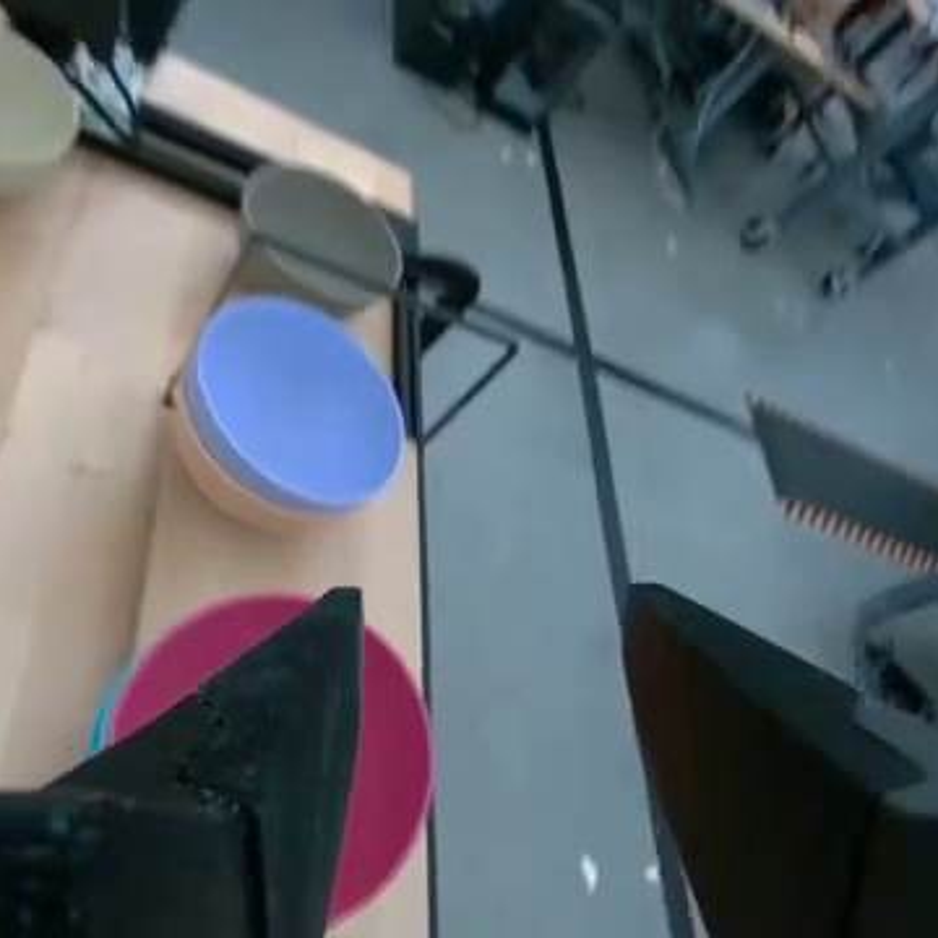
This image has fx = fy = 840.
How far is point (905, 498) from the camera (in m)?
3.17
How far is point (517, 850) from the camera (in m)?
1.57
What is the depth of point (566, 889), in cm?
158.6
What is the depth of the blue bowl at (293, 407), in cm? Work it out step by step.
Real size ≈ 14.8 cm
Opposite edges: (208, 323), (380, 494)
Size in the image = √((380 - 208)² + (494 - 323)²) = 243 px
Depth = focal length × real size / size in the image = 840 × 14.8 / 243 = 51.2 cm
